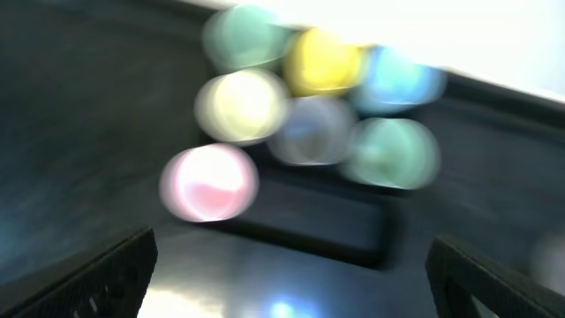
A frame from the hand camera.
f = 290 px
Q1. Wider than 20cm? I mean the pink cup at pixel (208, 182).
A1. no

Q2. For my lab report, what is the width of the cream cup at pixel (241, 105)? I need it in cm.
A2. 7.5cm

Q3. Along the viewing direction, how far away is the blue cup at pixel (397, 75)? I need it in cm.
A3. 32.2cm

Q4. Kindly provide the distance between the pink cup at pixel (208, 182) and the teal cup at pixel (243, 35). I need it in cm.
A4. 16.0cm

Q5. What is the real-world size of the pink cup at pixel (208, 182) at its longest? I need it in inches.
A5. 4.8in

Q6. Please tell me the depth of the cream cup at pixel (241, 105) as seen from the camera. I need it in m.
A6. 0.296m

